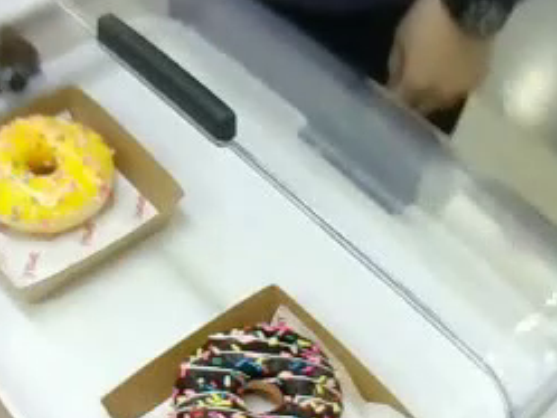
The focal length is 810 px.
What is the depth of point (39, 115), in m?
0.58
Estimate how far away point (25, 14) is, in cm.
64.6
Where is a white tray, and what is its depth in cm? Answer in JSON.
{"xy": [54, 356], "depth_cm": 48.2}
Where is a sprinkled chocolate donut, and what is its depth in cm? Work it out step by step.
Location: (267, 361)
Endpoints: (174, 412), (341, 396)
Apparent size = sqrt((341 - 174)^2 + (412 - 396)^2) = 168 px
Physical size ≈ 9.0 cm
Distance from the camera = focal length * physical size / apparent size = 810 * 9.0 / 168 = 43.4 cm
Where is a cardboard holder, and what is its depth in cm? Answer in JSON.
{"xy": [133, 159], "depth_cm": 54.9}
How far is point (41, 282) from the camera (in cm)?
48.8
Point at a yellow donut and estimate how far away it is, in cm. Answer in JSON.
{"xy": [43, 171], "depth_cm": 54.7}
